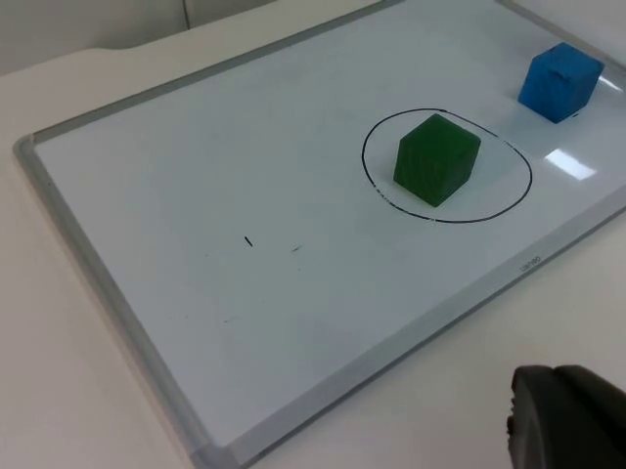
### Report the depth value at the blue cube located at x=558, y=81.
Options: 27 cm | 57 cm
57 cm

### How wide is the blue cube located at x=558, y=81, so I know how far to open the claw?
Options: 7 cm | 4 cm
7 cm

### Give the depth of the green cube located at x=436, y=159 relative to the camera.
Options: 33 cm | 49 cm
49 cm

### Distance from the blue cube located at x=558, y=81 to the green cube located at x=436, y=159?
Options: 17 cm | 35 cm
17 cm

